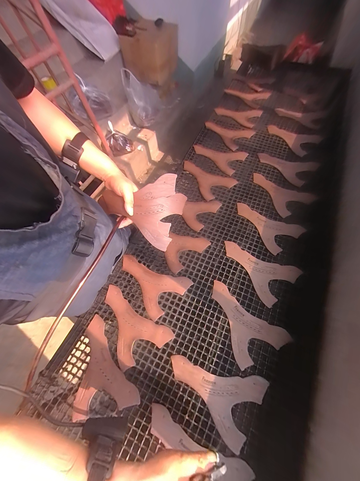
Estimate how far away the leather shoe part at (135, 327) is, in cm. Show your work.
Opposite edges: (116, 286), (159, 348)
Real span ~ 22.0 cm
Apparent span = sqrt((159 - 116)**2 + (348 - 286)**2) = 75 px
Focal length ~ 170 px
Depth = focal length * real span / apparent span = 170 * 22.0 / 75 = 49.9 cm
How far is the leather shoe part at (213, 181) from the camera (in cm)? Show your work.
Opposite edges: (183, 162), (237, 183)
Real span ~ 23.6 cm
Apparent span = sqrt((237 - 183)**2 + (183 - 162)**2) = 58 px
Depth = focal length * real span / apparent span = 170 * 23.6 / 58 = 69.2 cm
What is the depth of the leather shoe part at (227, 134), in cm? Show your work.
Opposite edges: (205, 123), (255, 133)
Real span ~ 24.5 cm
Apparent span = sqrt((255 - 205)**2 + (133 - 123)**2) = 51 px
Depth = focal length * real span / apparent span = 170 * 24.5 / 51 = 81.7 cm
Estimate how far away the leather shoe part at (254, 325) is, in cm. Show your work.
Opposite edges: (212, 293), (253, 363)
Real span ~ 22.9 cm
Apparent span = sqrt((253 - 212)**2 + (363 - 293)**2) = 81 px
Depth = focal length * real span / apparent span = 170 * 22.9 / 81 = 48.1 cm
